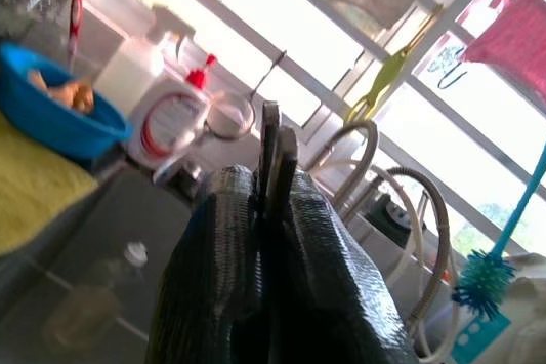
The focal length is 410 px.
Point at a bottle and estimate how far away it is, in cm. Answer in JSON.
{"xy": [77, 325], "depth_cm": 51.5}
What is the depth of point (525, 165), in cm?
70.3
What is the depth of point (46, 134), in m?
0.422
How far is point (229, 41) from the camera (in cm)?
70.5
